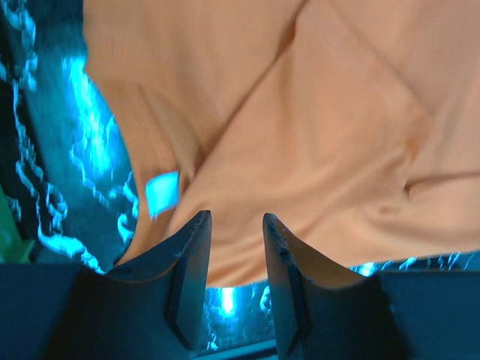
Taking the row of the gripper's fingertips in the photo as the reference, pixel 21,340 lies below it.
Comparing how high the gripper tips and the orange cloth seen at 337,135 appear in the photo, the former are lower.
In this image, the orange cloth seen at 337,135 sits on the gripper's right.
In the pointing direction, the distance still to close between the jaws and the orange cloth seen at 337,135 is 9.7 cm.
